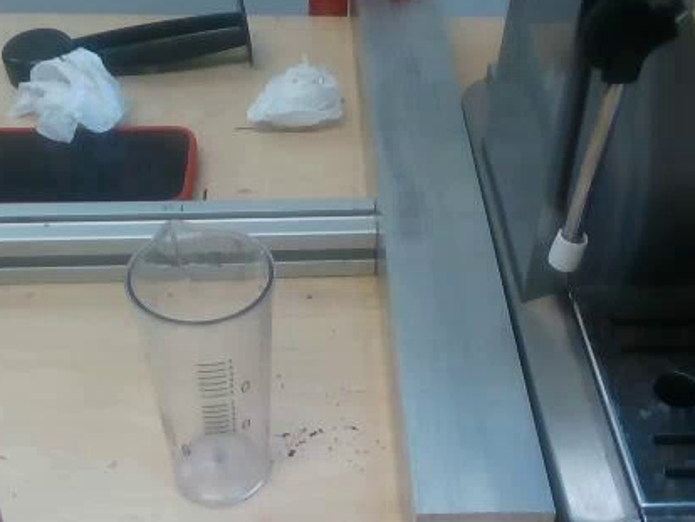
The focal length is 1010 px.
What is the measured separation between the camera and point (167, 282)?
0.375 metres

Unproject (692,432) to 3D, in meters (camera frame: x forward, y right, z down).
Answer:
(0.379, 0.128, 0.064)

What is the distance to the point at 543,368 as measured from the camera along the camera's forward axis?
1.337 feet

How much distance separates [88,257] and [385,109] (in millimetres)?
175

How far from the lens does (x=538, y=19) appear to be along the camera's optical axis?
424 millimetres

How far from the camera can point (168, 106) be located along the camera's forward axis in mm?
627

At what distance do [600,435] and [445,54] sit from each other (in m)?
0.284

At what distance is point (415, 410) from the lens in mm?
396

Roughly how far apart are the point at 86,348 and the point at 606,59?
0.269 meters

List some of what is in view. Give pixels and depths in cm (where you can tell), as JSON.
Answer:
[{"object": "long metal block", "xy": [444, 316], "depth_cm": 43.5}, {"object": "measuring glass", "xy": [200, 366]}]

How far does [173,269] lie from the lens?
37.6cm

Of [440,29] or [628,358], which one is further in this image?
[440,29]

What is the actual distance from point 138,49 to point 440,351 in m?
0.327

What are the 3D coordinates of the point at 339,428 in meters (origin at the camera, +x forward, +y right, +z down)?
(0.446, -0.003, 0.074)

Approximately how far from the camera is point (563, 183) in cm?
40.3

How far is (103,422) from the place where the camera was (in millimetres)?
445

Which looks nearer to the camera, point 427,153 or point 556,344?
point 556,344

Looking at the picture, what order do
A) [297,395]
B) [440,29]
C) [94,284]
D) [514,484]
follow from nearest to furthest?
[514,484]
[297,395]
[94,284]
[440,29]
